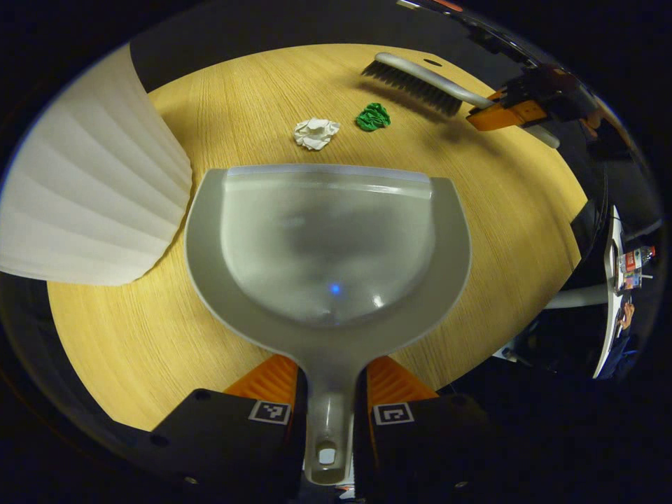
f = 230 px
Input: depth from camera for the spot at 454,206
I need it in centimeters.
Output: 15.5cm
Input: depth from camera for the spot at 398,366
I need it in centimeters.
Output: 10.7cm
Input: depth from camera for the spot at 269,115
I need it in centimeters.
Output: 22.6cm
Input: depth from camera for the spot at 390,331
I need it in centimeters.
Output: 13.2cm
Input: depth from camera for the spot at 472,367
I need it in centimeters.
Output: 17.1cm
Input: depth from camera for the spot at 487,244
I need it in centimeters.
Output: 20.3cm
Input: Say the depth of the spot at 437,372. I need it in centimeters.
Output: 16.8cm
